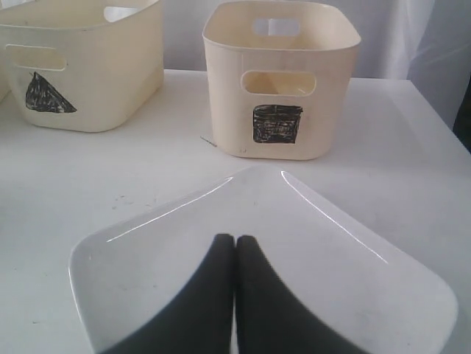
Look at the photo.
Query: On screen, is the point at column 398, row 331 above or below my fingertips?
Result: Below.
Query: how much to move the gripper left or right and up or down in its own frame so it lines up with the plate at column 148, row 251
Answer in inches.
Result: 3 to the left, 5 down
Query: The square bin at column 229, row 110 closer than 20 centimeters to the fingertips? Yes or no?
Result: No.
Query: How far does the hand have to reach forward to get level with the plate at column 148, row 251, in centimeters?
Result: 19
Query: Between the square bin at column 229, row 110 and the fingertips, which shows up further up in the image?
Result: The square bin at column 229, row 110.
